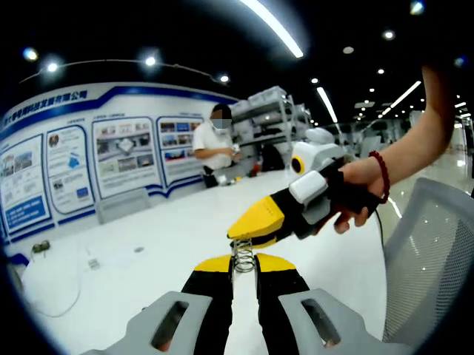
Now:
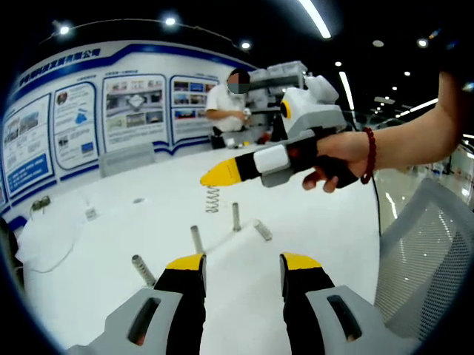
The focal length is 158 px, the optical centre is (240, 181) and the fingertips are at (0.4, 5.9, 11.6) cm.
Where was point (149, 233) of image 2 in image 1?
[154, 282]
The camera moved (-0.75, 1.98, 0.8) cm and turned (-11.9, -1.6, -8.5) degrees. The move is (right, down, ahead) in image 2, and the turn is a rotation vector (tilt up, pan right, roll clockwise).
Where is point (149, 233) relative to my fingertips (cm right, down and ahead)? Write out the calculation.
Same point in image 1: (154, 282)
Lens distortion: too large to triangulate
Estimated depth: about 27.9 cm
Right of the camera: about -19.0 cm
Down from the camera: about 11.0 cm
Offset = (right, down, depth) - fingertips = (-19.0, 11.0, 27.9) - (0.4, 5.9, 11.6) = (-19.4, 5.1, 16.3) cm
Is that point where the fingertips would close? no
